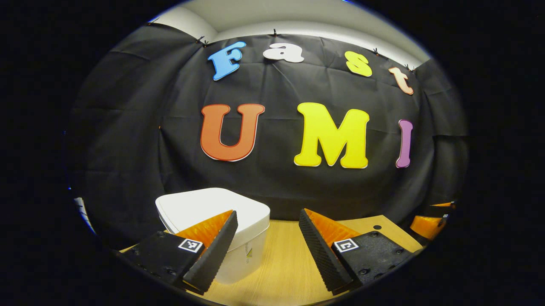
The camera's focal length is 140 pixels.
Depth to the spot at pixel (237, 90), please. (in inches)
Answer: 22.0 inches.
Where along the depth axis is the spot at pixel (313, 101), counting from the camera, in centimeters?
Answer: 51.7 centimeters.
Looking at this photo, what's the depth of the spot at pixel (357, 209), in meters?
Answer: 0.531 meters.
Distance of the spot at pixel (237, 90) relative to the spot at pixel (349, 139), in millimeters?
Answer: 556 millimeters.
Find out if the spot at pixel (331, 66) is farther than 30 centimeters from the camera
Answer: Yes.
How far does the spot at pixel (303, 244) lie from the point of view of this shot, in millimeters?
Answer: 414 millimeters.
